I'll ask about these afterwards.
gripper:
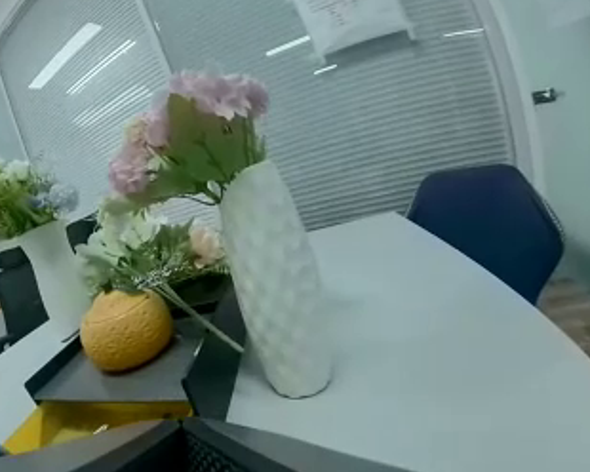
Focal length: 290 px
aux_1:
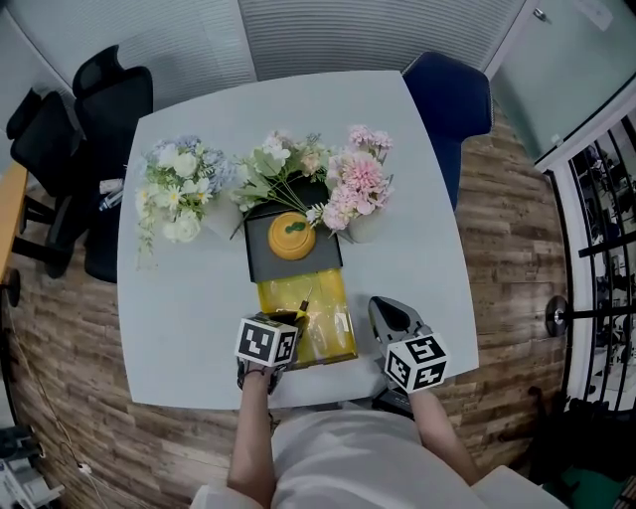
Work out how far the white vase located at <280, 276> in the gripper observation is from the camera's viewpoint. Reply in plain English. About 216 mm from the camera.
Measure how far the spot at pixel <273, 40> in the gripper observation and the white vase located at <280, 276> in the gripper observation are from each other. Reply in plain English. 1031 mm or so.
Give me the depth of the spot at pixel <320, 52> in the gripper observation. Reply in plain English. About 951 mm from the camera.
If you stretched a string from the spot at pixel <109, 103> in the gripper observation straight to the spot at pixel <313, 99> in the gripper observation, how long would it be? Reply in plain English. I'd say 901 mm.
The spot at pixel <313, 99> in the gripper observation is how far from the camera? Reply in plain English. Around 1002 mm.
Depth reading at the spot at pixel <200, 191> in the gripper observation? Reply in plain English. 218 mm, roughly.
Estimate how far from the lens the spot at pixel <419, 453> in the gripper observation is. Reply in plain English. The camera is 174 mm from the spot at pixel <419, 453> in the gripper observation.
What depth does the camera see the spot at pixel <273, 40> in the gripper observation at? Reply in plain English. It's 960 mm away.
